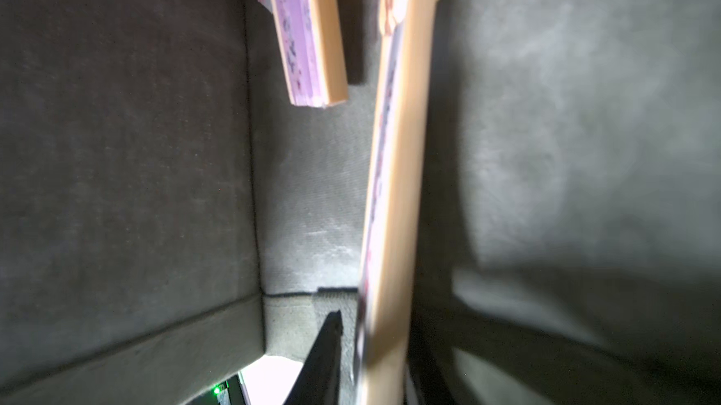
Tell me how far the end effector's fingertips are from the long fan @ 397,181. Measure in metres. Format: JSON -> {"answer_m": 0.054}
